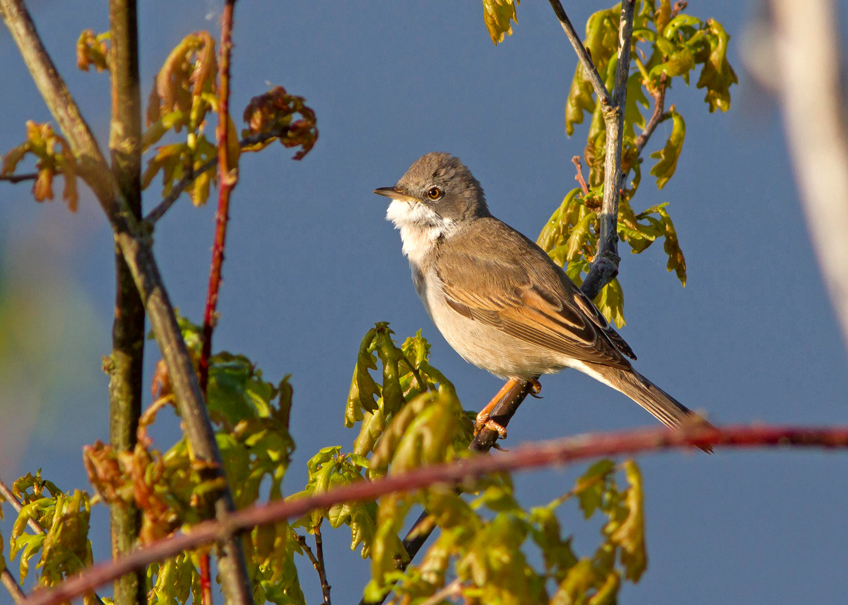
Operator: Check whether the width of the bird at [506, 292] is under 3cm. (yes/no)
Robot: no
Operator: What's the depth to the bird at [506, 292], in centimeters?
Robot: 39.6
